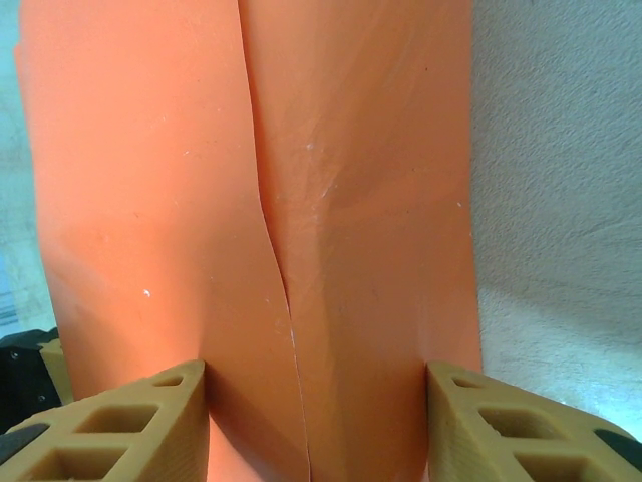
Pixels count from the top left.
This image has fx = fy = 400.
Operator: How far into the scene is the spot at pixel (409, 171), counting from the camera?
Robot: 8.6 centimeters
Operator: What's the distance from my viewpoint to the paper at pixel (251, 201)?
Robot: 8.0 centimeters
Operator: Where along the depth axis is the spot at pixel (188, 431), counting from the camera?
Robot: 7.2 centimeters
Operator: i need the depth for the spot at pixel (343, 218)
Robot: 7.7 centimeters
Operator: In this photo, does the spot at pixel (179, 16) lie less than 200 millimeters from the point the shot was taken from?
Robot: Yes
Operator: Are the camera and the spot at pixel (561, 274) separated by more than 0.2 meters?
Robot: No
